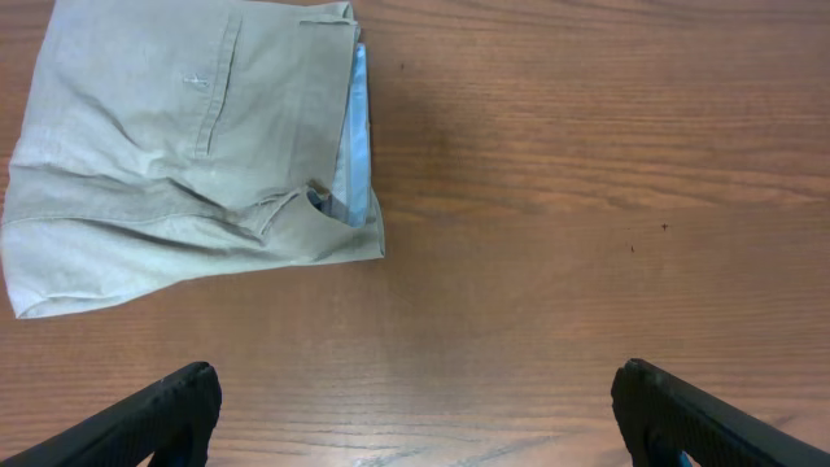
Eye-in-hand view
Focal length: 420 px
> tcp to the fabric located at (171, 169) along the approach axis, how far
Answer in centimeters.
26.0 centimetres
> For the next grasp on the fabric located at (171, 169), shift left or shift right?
left
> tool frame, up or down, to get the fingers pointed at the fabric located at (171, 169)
down
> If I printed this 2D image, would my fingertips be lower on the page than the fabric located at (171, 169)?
yes
